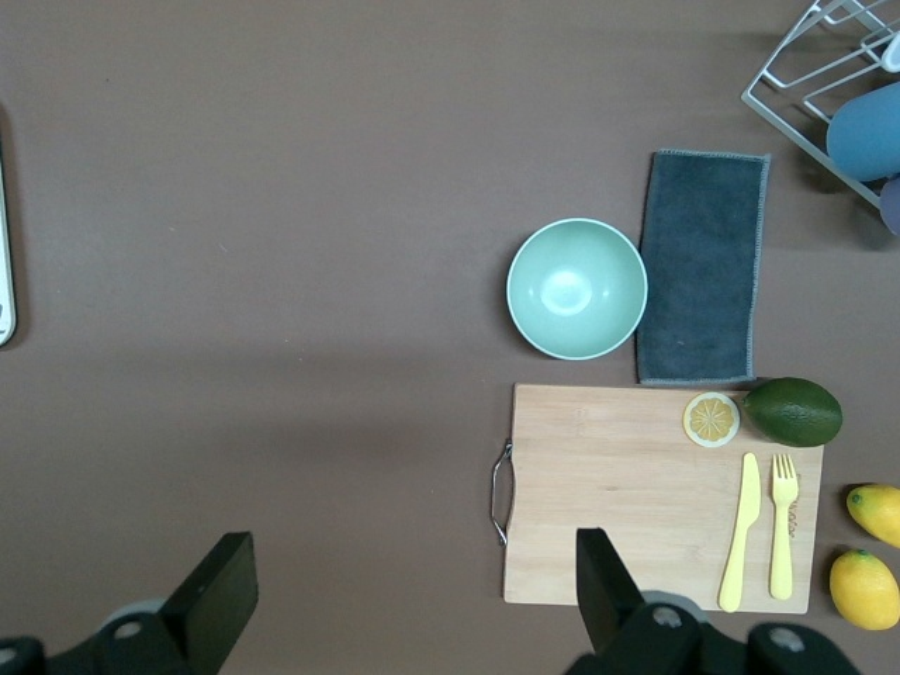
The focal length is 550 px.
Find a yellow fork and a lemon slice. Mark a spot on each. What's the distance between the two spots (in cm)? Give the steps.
Yellow fork: at (785, 491), depth ≈ 56.5 cm
Lemon slice: at (710, 421), depth ≈ 56.2 cm
Gap in the image plane ≈ 11.0 cm
Depth gap = 56.5 - 56.2 = 0.3 cm
Straight-line distance = √(gap in the image plane² + depth gap²) = √(11.0² + 0.3²) = 11.0 cm
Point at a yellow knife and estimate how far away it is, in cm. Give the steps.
Location: (751, 492)
Opposite edges: (729, 611), (756, 457)
Size in pixels = √((756 - 729)² + (611 - 457)²) = 156 px
Physical size ≈ 16.8 cm
Distance = focal length · physical size / size in pixels = 550 · 16.8 / 156 = 59.2 cm
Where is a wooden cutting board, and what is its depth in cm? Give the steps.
Location: (605, 457)
Opposite edges: (514, 492), (818, 504)
Size in pixels = √((818 - 514)² + (504 - 492)²) = 304 px
Physical size ≈ 32.5 cm
Distance = focal length · physical size / size in pixels = 550 · 32.5 / 304 = 58.8 cm
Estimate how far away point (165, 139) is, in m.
0.552
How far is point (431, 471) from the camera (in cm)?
57.7
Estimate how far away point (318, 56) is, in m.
0.546
